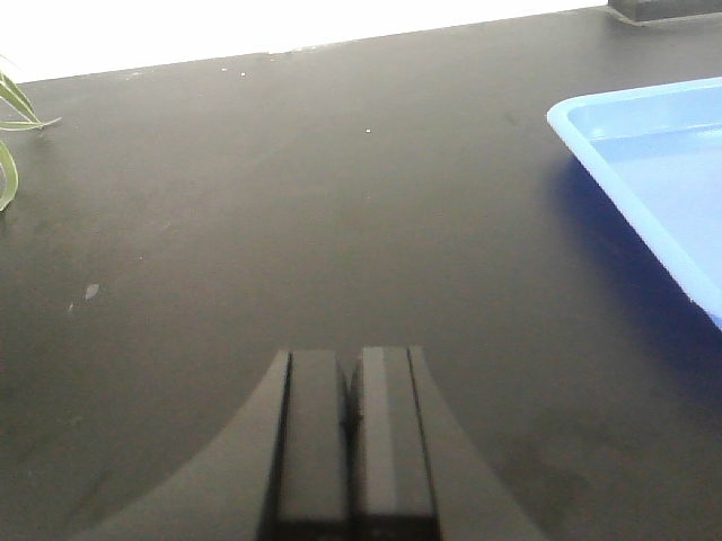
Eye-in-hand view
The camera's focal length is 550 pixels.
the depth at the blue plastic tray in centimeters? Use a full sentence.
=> The camera sees the blue plastic tray at a depth of 40.8 centimeters.
